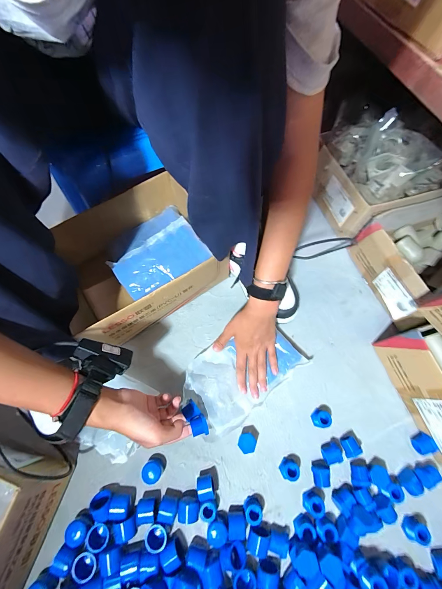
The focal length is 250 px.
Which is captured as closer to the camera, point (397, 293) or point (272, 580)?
point (272, 580)

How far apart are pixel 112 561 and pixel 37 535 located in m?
0.112

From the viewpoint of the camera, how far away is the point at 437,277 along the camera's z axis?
51.7cm

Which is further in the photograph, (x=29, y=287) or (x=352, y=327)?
(x=352, y=327)

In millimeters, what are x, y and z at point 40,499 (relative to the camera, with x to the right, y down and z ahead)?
(-246, 279, 337)

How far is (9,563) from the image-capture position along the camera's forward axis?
12.08 inches

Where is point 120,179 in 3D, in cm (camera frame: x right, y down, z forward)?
(-19.3, -22.1, 47.6)

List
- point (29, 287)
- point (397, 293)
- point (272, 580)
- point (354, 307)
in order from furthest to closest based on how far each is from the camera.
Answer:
1. point (354, 307)
2. point (397, 293)
3. point (272, 580)
4. point (29, 287)

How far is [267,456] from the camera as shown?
42.7cm

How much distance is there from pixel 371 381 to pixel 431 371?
11.0 cm

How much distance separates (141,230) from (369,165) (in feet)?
1.544

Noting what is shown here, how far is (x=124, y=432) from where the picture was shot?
1.025 feet

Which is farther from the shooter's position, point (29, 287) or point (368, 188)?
point (368, 188)

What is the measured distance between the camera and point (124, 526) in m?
0.364

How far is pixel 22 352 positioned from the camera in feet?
0.903

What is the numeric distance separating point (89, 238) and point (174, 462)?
44.3cm

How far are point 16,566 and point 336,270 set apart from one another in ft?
2.336

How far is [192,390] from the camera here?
1.392 feet

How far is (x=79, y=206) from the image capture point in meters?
0.518

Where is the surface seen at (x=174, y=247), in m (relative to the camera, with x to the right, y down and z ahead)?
(-0.090, -0.091, 0.479)

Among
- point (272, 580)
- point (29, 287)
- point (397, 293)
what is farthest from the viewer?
point (397, 293)

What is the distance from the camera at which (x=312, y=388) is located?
1.547ft

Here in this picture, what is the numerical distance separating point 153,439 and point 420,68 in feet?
1.837
